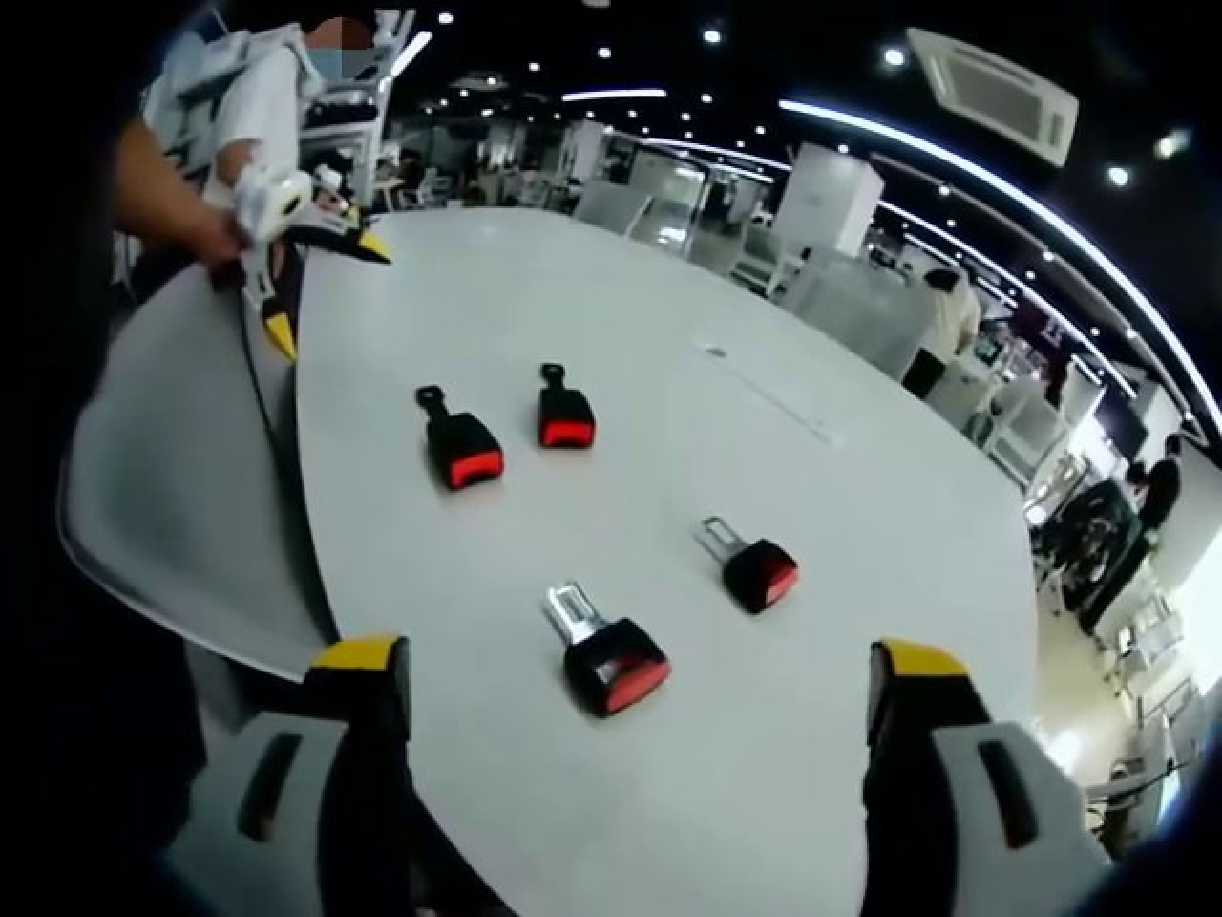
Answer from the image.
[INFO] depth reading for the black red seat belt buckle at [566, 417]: 36 centimeters
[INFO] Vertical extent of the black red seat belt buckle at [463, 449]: 3 centimeters
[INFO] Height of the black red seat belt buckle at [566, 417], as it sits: 3 centimeters
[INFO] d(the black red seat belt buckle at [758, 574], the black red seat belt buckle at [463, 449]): 24 centimeters
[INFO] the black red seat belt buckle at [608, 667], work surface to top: 3 centimeters
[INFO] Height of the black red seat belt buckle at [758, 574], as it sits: 3 centimeters
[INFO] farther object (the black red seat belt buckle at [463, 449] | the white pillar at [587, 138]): The white pillar
